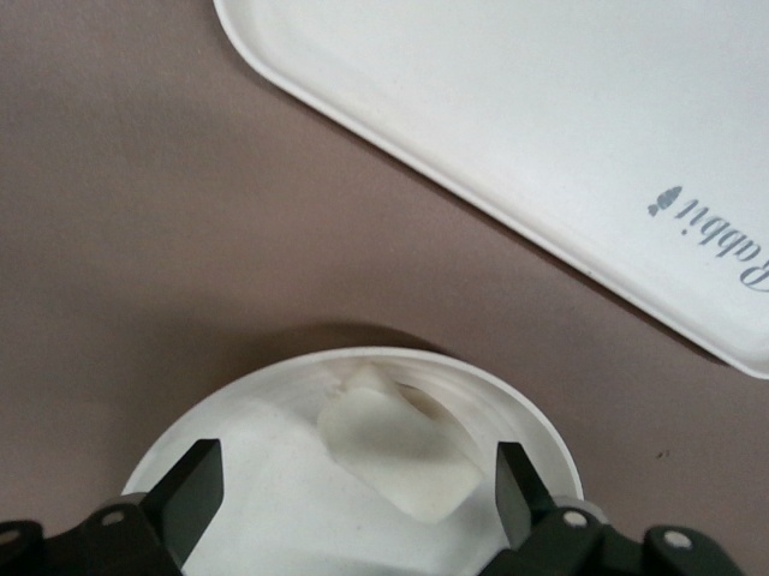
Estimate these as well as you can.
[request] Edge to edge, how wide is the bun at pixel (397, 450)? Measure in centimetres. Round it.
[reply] The real-world width of the bun at pixel (397, 450) is close to 4 centimetres.
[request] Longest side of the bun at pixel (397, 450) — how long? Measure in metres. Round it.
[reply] Lengthwise, the bun at pixel (397, 450) comes in at around 0.06 metres.
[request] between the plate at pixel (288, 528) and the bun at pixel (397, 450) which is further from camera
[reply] Comparing the plate at pixel (288, 528) with the bun at pixel (397, 450), the object at greater depth is the plate.
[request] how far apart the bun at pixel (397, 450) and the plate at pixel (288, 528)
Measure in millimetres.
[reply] Taking depth into account, the bun at pixel (397, 450) and the plate at pixel (288, 528) are 71 millimetres apart.
